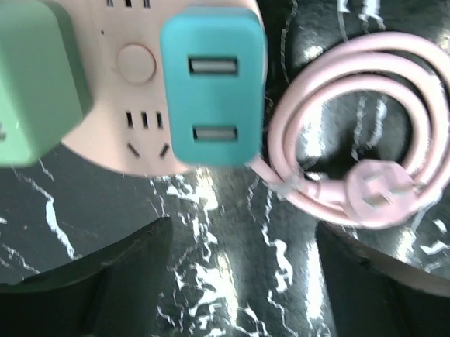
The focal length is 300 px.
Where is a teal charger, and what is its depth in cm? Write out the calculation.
Pixel: (212, 46)
Edge pixels: (165, 86), (264, 86)
Size in the image = 264 - 165 = 99 px
Real size: about 2.5 cm
Distance = focal length * real size / size in the image = 300 * 2.5 / 99 = 7.6 cm
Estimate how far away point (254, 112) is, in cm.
8.1
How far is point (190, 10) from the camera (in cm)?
7.3
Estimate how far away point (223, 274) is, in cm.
22.0
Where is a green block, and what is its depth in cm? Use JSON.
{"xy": [43, 93], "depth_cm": 8.2}
